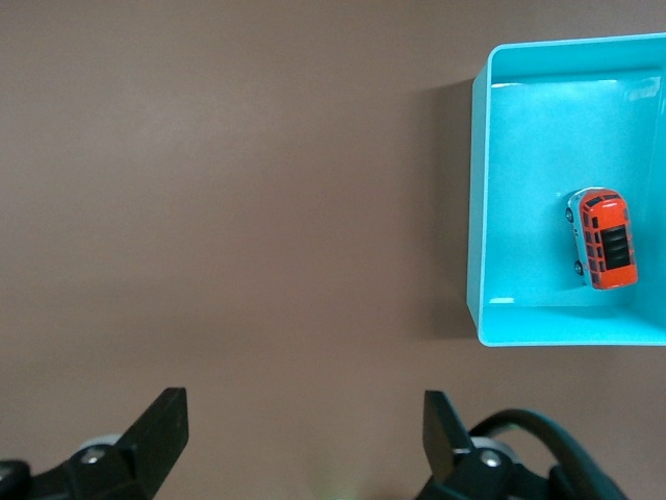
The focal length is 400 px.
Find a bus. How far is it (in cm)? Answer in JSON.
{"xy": [604, 238], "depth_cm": 46.9}
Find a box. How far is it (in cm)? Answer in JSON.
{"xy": [477, 207], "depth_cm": 47.5}
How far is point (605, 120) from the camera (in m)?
0.489
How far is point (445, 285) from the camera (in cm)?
55.3
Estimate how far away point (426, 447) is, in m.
0.143
